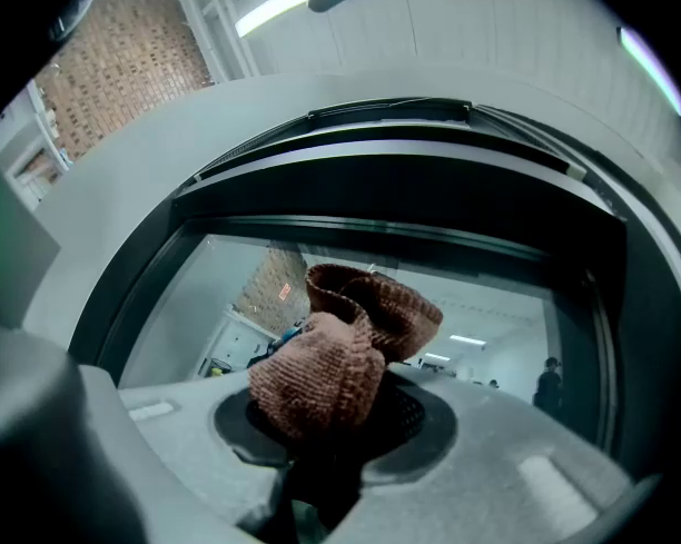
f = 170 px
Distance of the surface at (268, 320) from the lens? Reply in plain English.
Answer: Depth: 272 centimeters.
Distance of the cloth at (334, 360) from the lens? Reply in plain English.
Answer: Depth: 6 centimeters.
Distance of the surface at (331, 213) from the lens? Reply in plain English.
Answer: Depth: 22 centimeters.
